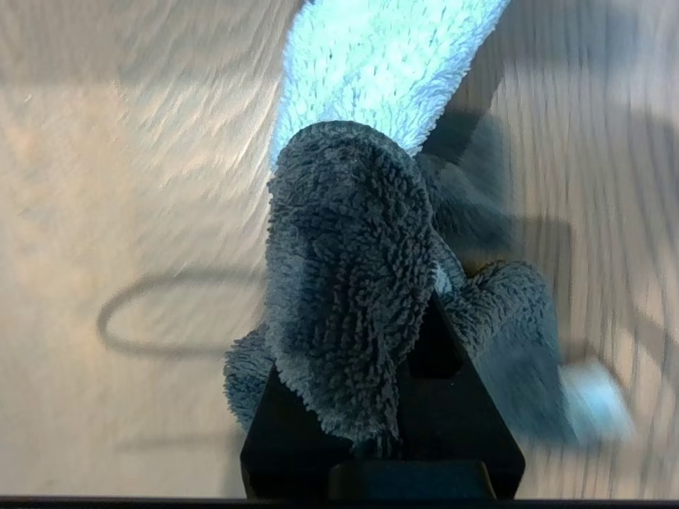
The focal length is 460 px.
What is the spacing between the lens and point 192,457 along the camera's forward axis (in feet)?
0.87

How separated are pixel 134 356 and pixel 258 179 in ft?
0.42

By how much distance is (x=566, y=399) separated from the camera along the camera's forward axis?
0.685 ft

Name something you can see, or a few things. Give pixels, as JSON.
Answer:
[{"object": "cloth", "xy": [352, 283]}]

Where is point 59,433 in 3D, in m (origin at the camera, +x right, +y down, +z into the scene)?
(-0.179, 0.115, 0.283)

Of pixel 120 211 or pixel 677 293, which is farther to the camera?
pixel 120 211

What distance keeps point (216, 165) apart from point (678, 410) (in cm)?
22.9

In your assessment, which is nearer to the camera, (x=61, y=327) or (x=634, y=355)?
(x=634, y=355)

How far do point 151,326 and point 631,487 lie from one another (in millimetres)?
247

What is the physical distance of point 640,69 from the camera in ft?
0.56

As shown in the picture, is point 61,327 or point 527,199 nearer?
point 527,199

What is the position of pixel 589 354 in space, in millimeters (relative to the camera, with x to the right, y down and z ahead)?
(107, 43, 202)

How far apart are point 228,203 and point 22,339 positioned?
6.51 inches

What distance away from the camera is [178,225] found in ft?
0.74

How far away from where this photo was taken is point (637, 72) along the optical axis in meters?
0.17

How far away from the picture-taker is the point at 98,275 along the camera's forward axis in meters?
0.24

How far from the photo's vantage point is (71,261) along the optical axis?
24.5 cm

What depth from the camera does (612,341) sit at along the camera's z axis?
0.651ft
